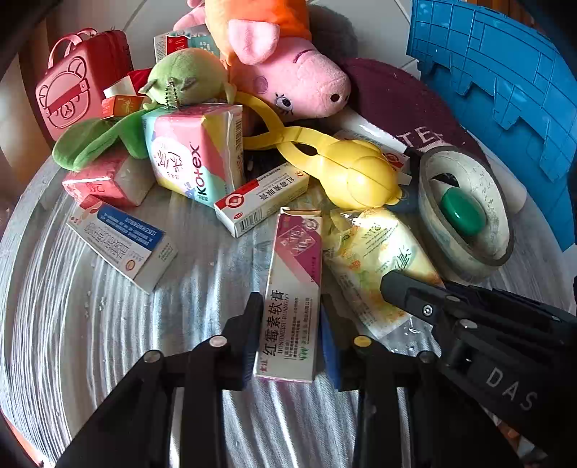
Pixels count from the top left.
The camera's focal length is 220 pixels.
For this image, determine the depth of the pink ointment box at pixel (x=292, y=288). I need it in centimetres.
about 11.1cm
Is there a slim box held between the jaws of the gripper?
Yes, there is.
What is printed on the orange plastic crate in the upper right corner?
The crate is blue, not orange.
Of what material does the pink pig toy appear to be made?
Soft plush fabric.
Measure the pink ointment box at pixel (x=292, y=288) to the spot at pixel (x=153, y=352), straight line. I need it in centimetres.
about 7.2cm
